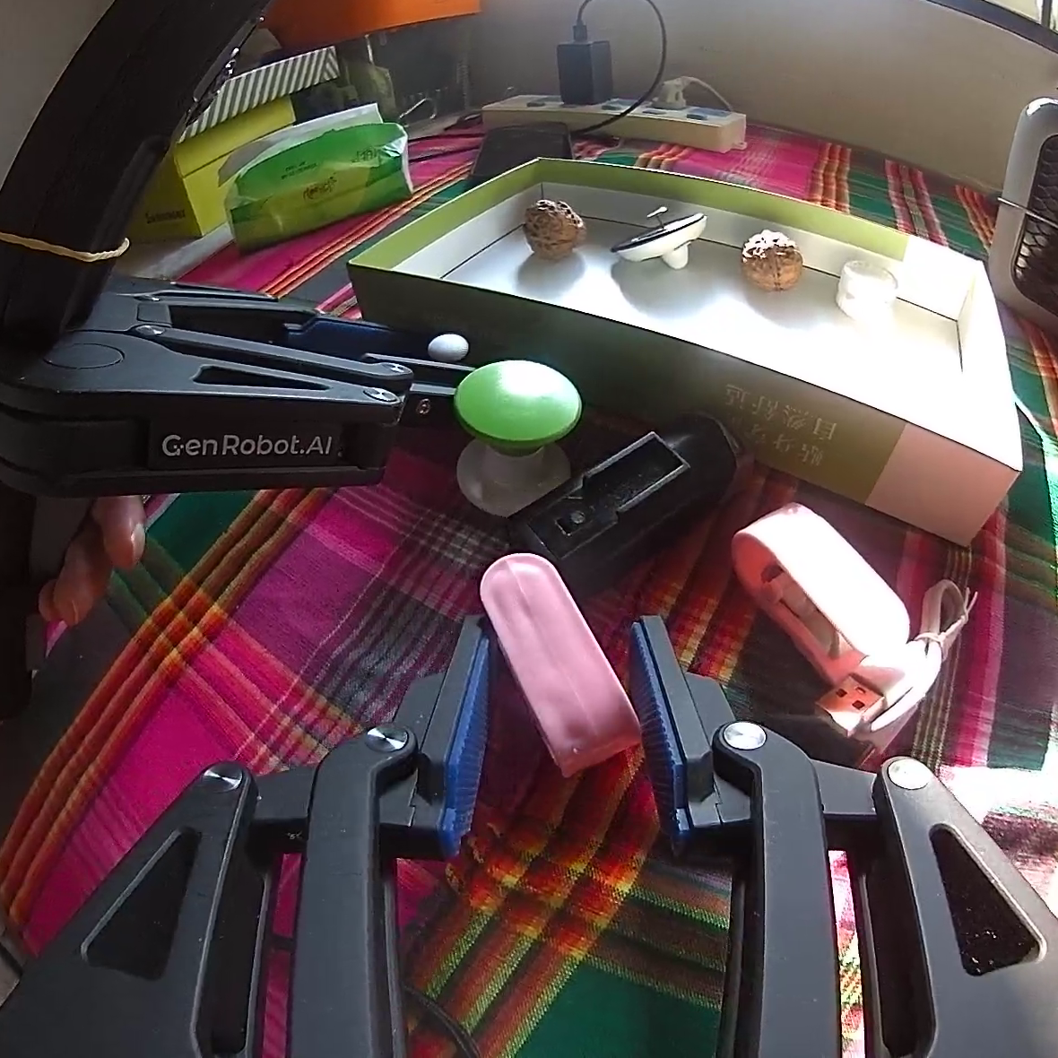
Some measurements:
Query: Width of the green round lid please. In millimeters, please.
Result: I'd say 33 mm.
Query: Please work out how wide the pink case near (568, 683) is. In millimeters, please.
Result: It's about 17 mm across.
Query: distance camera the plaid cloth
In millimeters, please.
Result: About 130 mm.
